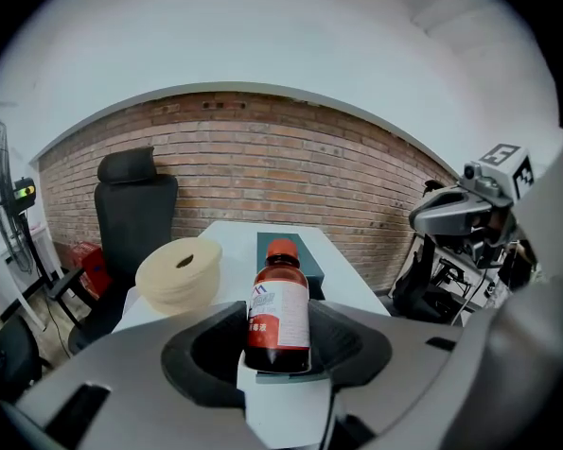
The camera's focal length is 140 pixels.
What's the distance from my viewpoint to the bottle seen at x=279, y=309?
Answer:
Roughly 0.083 m.
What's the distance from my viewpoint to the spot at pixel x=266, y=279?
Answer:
Roughly 0.099 m.
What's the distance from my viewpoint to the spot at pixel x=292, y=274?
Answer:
Roughly 0.102 m.
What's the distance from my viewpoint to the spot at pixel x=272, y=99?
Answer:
Roughly 0.622 m.
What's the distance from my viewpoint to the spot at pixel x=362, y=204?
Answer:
Roughly 0.908 m.
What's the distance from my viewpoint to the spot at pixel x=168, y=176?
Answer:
Roughly 0.593 m.
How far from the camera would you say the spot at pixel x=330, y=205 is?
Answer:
Depth: 0.873 m.
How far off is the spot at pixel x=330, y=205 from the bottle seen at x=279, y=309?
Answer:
Roughly 0.867 m.
